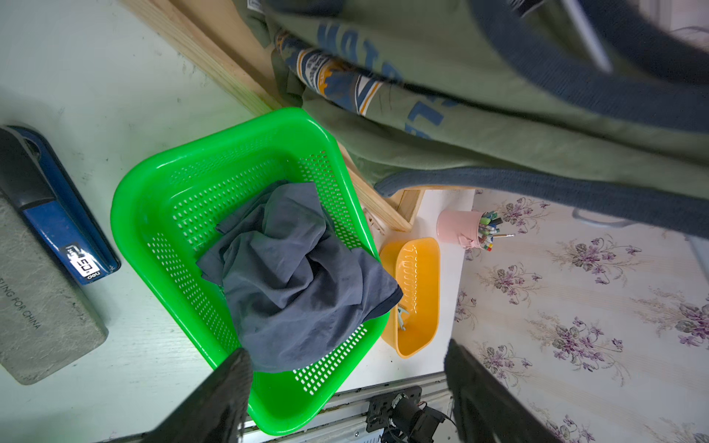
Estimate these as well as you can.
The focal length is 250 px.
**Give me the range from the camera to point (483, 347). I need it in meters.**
0.804 meters

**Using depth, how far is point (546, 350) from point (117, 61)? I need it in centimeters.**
104.2 centimeters

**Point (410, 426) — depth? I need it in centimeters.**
56.7 centimeters

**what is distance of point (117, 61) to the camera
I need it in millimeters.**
281 millimeters

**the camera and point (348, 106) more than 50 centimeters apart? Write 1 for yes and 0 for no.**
0

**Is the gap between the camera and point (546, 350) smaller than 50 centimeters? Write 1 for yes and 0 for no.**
0

